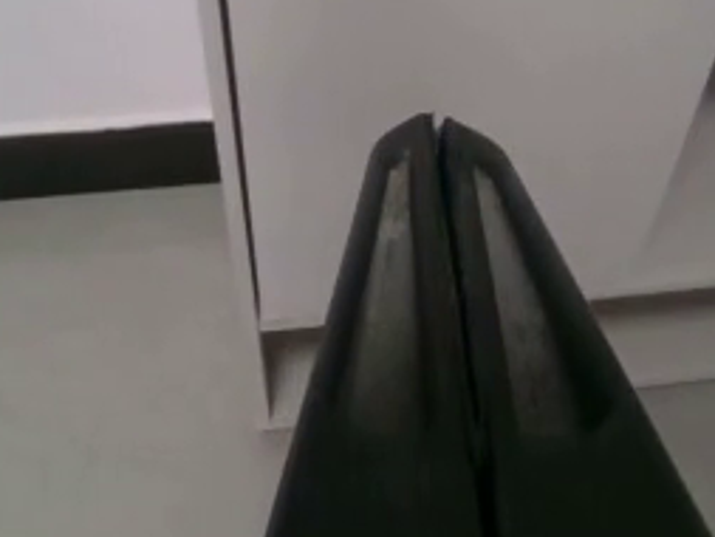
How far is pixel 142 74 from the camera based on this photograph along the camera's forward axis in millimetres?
607

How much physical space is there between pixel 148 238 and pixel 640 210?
350 millimetres

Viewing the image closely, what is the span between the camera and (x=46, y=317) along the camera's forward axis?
2.023 ft

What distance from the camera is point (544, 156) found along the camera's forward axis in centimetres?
41.0

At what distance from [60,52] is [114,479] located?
0.270 m

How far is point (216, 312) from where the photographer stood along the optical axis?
62.4 centimetres

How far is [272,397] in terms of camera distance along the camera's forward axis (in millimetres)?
567

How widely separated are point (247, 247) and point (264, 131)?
7.2 centimetres

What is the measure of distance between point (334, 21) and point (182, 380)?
1.063ft

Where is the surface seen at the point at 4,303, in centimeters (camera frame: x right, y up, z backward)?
(-23.8, -2.2, -62.2)

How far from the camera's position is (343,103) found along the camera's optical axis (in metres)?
0.367

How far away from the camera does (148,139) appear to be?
640 mm

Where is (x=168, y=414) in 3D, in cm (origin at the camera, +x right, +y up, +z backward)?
(-11.9, -8.9, -58.5)

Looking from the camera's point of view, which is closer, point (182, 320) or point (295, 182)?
point (295, 182)

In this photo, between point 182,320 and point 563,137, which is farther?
point 182,320

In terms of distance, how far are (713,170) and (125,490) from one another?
404 millimetres

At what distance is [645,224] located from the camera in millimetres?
459

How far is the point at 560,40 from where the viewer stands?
0.359 meters

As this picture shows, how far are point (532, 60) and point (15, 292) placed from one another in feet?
1.351

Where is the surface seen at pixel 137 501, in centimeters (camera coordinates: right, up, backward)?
(-13.0, -13.6, -55.5)
